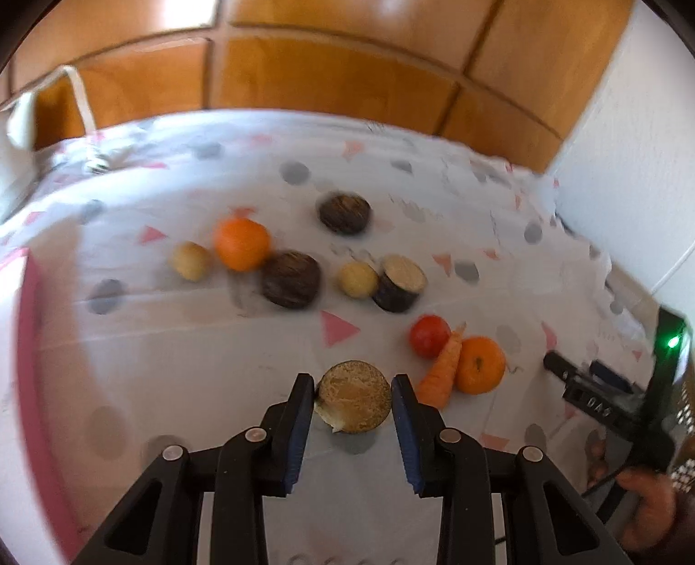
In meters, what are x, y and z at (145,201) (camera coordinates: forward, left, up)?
(0.201, 0.185, 0.080)

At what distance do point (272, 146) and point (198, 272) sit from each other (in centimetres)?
17.1

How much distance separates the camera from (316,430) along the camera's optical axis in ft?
0.427

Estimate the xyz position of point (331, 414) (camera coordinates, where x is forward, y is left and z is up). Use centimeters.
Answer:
(10.7, 0.7, -5.4)

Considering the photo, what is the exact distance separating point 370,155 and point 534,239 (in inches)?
9.29

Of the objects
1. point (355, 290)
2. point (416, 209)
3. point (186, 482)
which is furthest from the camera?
point (416, 209)

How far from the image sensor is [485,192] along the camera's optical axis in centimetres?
36.2

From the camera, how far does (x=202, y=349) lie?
0.141 m

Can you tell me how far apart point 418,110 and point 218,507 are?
512mm

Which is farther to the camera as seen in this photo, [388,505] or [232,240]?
[232,240]

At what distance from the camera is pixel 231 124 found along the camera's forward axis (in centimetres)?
30.5

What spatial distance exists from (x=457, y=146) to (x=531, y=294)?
323 millimetres

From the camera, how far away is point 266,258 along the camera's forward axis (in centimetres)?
18.0

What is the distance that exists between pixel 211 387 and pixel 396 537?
0.127m

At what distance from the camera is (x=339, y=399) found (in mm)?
106

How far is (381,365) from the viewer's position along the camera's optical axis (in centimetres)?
16.7

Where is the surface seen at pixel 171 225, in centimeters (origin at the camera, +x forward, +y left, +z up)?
(19.4, 14.3, 4.9)

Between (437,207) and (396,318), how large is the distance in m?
0.183

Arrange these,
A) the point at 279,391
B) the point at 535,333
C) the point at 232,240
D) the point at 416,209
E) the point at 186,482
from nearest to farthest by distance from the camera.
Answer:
the point at 186,482 → the point at 279,391 → the point at 232,240 → the point at 535,333 → the point at 416,209

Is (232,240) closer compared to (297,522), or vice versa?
(297,522)

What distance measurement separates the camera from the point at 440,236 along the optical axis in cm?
28.1

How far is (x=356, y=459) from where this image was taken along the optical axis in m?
0.125

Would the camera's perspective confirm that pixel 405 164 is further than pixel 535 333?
Yes
